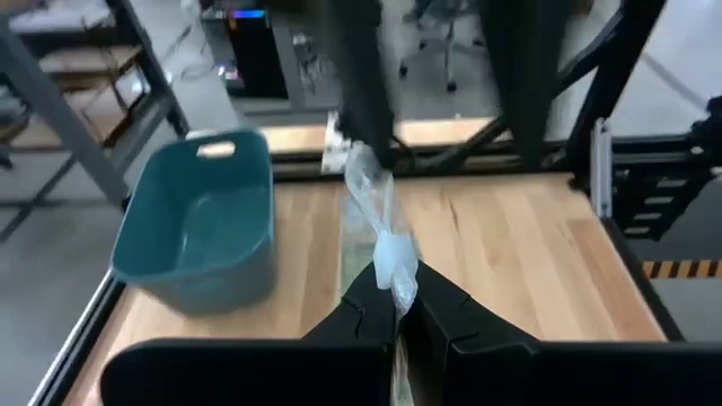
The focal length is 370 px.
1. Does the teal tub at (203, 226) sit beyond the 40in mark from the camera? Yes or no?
no
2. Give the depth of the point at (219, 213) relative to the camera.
The camera is 63.8cm from the point at (219, 213).
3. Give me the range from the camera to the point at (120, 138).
Close to 151.7cm.
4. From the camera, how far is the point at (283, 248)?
57.8cm.
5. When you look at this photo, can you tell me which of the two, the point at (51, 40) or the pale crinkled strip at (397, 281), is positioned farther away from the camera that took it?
Farther: the point at (51, 40)
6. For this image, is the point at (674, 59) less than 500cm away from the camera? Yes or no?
yes
